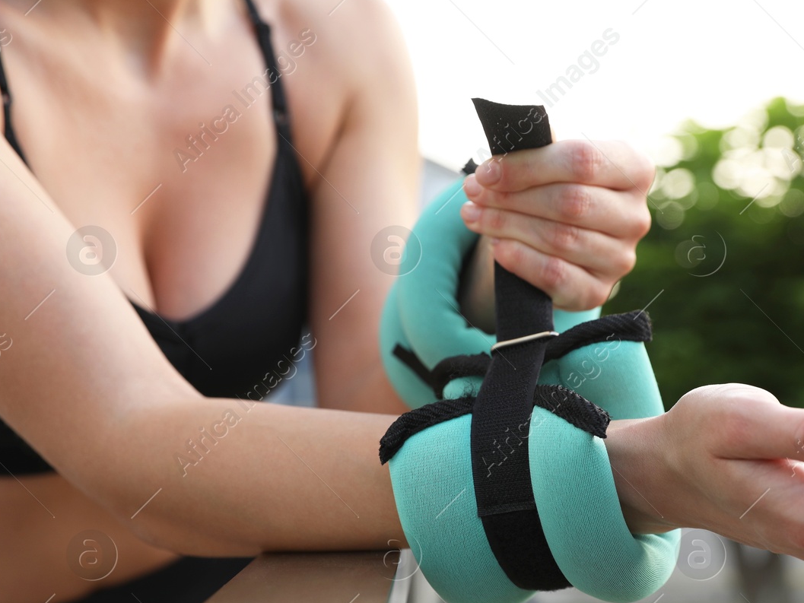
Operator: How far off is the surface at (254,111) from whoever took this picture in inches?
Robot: About 29.1 in
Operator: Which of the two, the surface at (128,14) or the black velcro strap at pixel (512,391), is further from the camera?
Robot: The surface at (128,14)
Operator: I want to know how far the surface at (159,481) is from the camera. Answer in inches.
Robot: About 19.4 in
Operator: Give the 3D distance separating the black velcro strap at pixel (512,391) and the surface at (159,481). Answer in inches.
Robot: About 5.6 in
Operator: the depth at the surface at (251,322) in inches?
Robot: About 28.3 in
